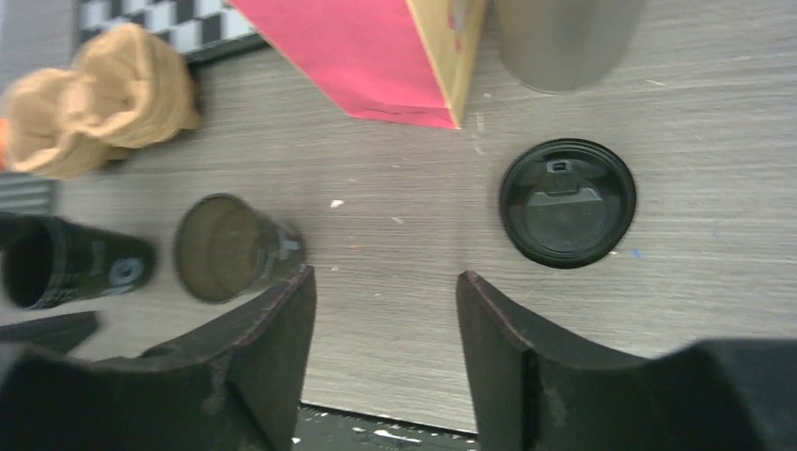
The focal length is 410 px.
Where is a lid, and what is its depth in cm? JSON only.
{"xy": [569, 192], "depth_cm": 29.9}
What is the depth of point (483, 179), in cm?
35.4
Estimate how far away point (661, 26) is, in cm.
32.2
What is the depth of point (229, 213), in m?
0.338
